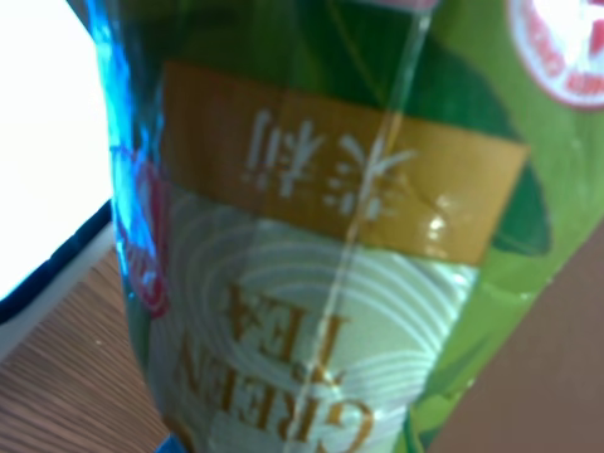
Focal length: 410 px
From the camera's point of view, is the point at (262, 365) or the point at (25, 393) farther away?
the point at (25, 393)

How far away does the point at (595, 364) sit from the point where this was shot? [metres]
0.290 m

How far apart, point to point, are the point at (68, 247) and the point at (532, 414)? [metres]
0.384 m

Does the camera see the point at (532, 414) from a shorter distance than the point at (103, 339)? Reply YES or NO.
NO

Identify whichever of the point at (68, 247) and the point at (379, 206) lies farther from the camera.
the point at (68, 247)

